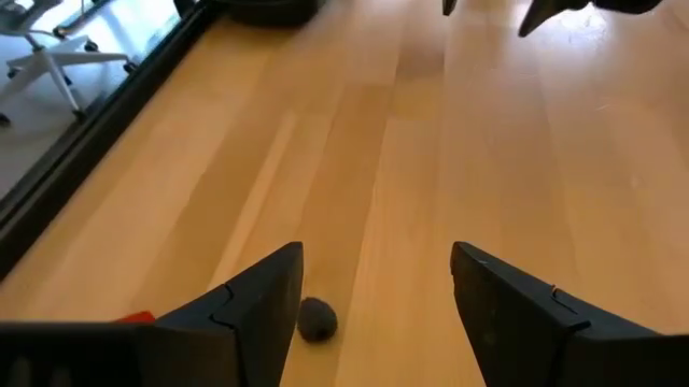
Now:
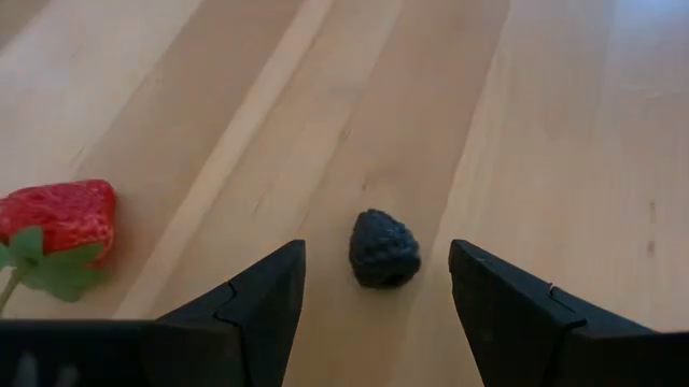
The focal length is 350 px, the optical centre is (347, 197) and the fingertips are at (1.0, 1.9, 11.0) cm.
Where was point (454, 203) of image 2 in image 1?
[358, 288]
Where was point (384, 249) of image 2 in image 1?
[314, 318]
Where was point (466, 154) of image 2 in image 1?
[362, 256]
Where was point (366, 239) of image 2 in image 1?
[306, 313]
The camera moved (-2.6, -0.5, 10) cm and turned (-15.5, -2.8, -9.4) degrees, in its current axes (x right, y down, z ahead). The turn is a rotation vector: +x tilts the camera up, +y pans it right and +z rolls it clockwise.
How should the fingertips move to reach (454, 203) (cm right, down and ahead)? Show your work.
Same point in image 1: (358, 288)
Lens distortion: small
Without the rotation = (358, 288) rotated by (15.5, 2.8, 9.4) degrees = (368, 194)
Shift in x = 368 - 454 = -86 px
Pixels from centre = 368 - 347 = 21 px
Depth = (focal length * move right - pixels from centre * move ahead) / shift = (350 * (-2.6) - 21 * 10) / (-86) = (-910 - 210) / (-86) = -1120 / (-86) = 13.0 cm
Right of the camera = (x - centre x) * depth / focal length = (454 - 347) * 13.0 / 350 = 4.0 cm
Down from the camera = (y - centre y) * depth / focal length = (203 - 197) * 13.0 / 350 = 0.2 cm
Offset = (right, down, depth) - fingertips = (4.0, 0.2, 13.0) - (1.0, 1.9, 11.0) = (3.0, -1.7, 2.0) cm
Is that point where the fingertips would close? no
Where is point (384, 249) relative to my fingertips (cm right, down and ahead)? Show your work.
Same point in image 1: (314, 318)
Lens distortion: small
Without the rotation = (314, 318) rotated by (15.5, 2.8, 9.4) degrees = (322, 214)
Shift in x = 322 - 384 = -62 px
Pixels from centre = 322 - 347 = -25 px
Depth = (focal length * move right - pixels from centre * move ahead) / shift = (350 * (-2.6) - (-25) * 10) / (-62) = (-910 - (-250)) / (-62) = -660 / (-62) = 10.6 cm
Right of the camera = (x - centre x) * depth / focal length = (384 - 347) * 10.6 / 350 = 1.1 cm
Down from the camera = (y - centre y) * depth / focal length = (249 - 197) * 10.6 / 350 = 1.6 cm
Offset = (right, down, depth) - fingertips = (1.1, 1.6, 10.6) - (1.0, 1.9, 11.0) = (0.1, -0.3, -0.4) cm
Is that point where the fingertips would close? yes
